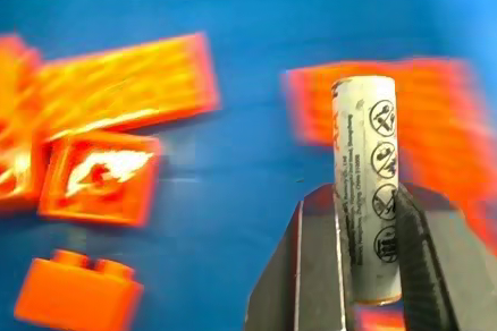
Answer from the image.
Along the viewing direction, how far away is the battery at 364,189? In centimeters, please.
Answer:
9.3 cm
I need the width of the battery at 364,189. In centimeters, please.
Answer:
1.3 cm
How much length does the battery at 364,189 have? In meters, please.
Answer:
0.048 m
